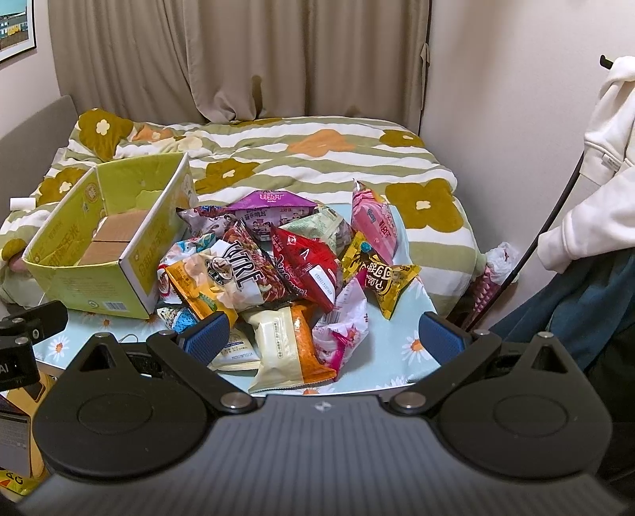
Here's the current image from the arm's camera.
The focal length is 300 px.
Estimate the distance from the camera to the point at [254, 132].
1249 mm
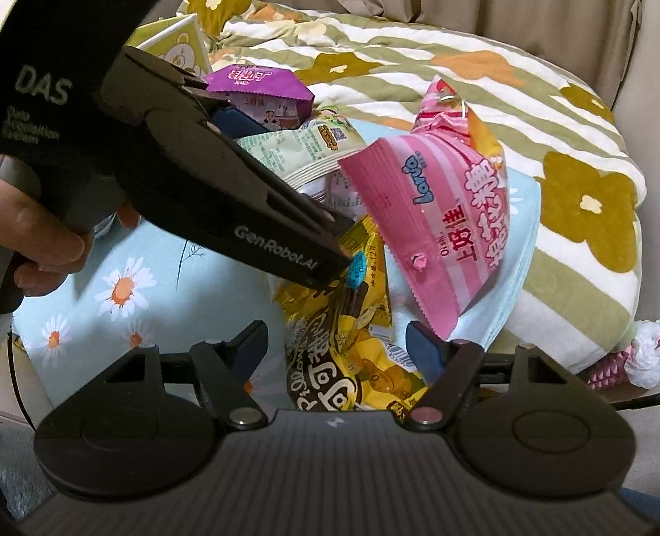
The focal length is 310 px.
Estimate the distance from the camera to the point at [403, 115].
591 mm
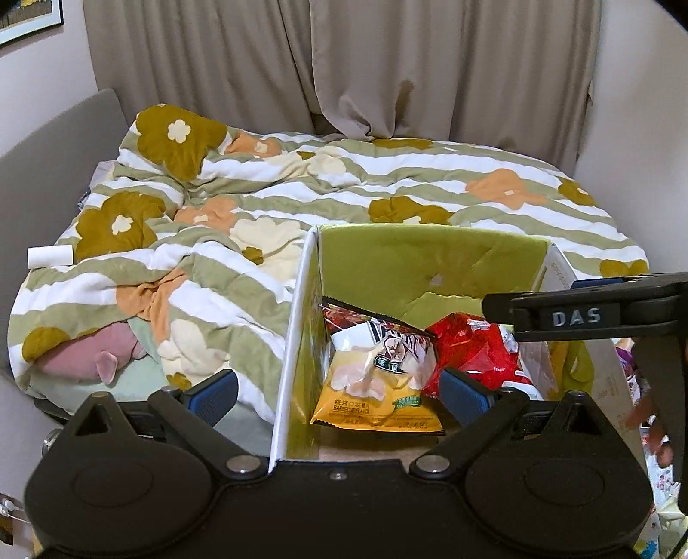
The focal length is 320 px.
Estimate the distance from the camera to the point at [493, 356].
244 mm
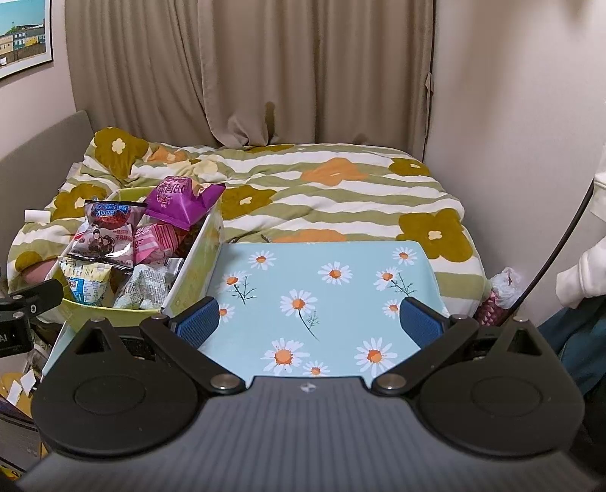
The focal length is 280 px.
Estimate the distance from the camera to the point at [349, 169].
1206 mm
